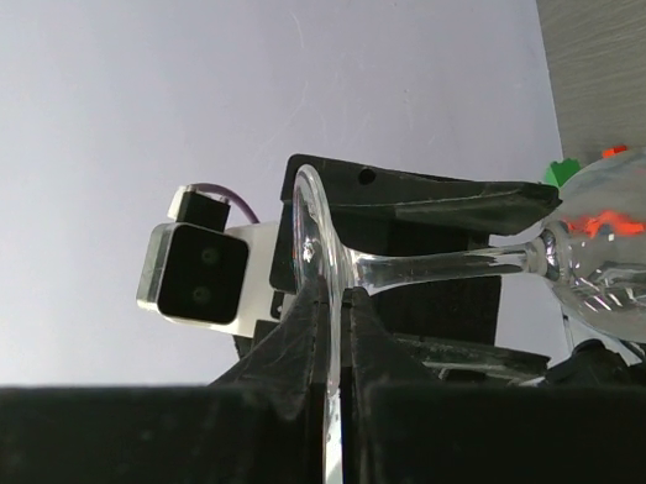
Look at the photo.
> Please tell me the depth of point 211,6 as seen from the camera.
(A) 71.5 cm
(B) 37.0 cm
A
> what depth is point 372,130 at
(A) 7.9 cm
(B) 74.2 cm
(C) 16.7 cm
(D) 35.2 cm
B
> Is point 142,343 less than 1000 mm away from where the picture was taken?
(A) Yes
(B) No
A
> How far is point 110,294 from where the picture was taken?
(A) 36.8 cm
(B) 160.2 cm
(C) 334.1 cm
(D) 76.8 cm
D
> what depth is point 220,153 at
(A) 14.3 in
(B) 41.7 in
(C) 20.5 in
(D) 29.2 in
D
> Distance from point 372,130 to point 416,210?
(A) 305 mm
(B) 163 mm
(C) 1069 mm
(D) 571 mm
D
